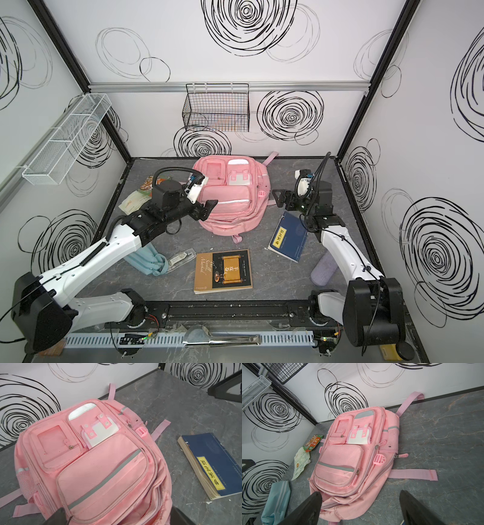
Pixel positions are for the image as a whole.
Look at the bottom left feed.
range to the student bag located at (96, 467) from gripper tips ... 23.2 centimeters.
